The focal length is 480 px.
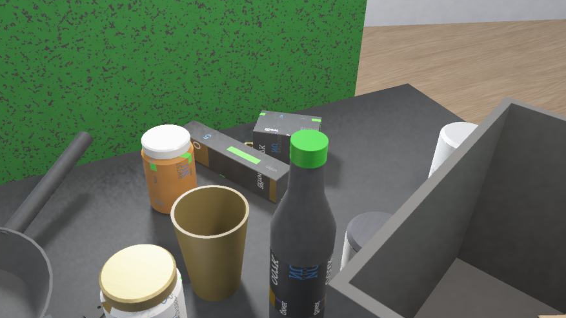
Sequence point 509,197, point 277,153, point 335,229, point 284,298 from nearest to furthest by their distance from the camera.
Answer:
1. point 335,229
2. point 284,298
3. point 509,197
4. point 277,153

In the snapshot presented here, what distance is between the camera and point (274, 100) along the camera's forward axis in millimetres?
1060

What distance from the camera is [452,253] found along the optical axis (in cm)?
54.8

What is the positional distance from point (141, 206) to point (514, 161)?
1.514 feet

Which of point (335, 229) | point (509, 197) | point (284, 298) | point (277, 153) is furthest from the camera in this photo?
point (277, 153)

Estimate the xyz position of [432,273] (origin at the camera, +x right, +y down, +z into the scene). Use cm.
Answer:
(15.3, 11.8, 49.5)

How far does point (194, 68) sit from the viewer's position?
3.038ft

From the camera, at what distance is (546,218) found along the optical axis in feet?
1.61

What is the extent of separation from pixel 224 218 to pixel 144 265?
16.2 centimetres

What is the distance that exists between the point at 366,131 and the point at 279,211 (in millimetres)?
434

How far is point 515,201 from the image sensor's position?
1.653ft

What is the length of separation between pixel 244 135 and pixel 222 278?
1.104ft

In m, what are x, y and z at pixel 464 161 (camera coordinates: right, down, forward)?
(0.152, 0.002, 0.401)

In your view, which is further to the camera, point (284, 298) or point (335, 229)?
point (284, 298)

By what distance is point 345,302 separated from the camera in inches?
10.91

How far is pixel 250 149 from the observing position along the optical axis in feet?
2.27

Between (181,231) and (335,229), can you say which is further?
(181,231)

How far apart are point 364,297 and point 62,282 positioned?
0.41m

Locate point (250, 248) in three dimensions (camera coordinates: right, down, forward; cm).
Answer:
(-4.0, 11.1, 59.5)

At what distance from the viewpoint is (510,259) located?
0.54 metres

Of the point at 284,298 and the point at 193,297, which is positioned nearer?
the point at 284,298

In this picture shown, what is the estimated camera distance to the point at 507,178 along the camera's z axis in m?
0.50

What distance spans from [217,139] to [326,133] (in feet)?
0.65
